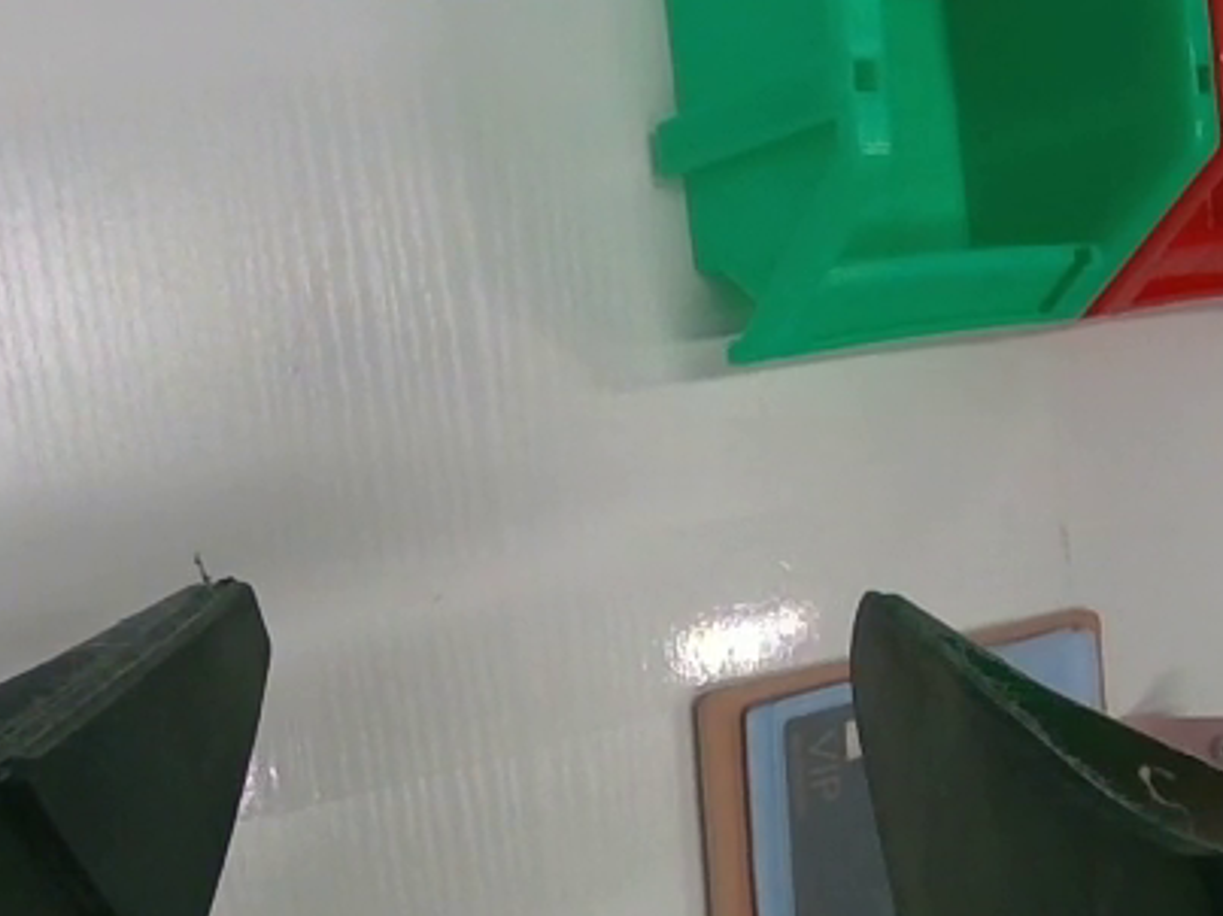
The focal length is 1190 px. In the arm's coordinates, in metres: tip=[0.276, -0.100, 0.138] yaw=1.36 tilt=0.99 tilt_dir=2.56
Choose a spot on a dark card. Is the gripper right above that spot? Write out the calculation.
Dark card: pixel (830, 853)
Where the gripper would land: (292, 550)
Offset right in the picture ~ 0.150 m
Offset up in the picture ~ -0.088 m
Picture right, in the arm's axes = (cos(yaw), sin(yaw)) = (cos(1.36), sin(1.36)) = (0.209, 0.978)
Picture up, in the arm's axes = (-sin(yaw), cos(yaw)) = (-0.978, 0.209)
Move = offset right * picture right + offset up * picture up = 0.150 * (0.209, 0.978) + (-0.088) * (-0.978, 0.209) = (0.117, 0.128) m
Target = tip + move = (0.276, -0.100) + (0.117, 0.128) = (0.393, 0.028) m
Distance to move = sqrt(0.117**2 + 0.128**2) = 0.173 m
Lined up (within 0.02 m)? 0.173 >= 0.02, so no
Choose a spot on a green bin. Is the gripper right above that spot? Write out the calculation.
Green bin: pixel (942, 192)
Where the gripper would land: (292, 550)
Offset right in the picture ~ 0.192 m
Offset up in the picture ~ 0.102 m
Picture right, in the arm's axes = (cos(yaw), sin(yaw)) = (cos(1.36), sin(1.36)) = (0.209, 0.978)
Picture up, in the arm's axes = (-sin(yaw), cos(yaw)) = (-0.978, 0.209)
Move = offset right * picture right + offset up * picture up = 0.192 * (0.209, 0.978) + 0.102 * (-0.978, 0.209) = (-0.060, 0.209) m
Target = tip + move = (0.276, -0.100) + (-0.060, 0.209) = (0.216, 0.109) m
Distance to move = sqrt((-0.060)**2 + 0.209**2) = 0.217 m
Lined up (within 0.02 m)? 0.217 >= 0.02, so no
